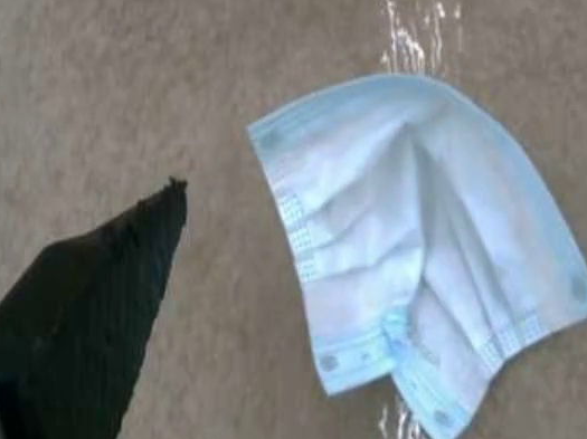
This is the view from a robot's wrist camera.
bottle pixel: Not in view.
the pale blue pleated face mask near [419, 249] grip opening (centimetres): 10.2
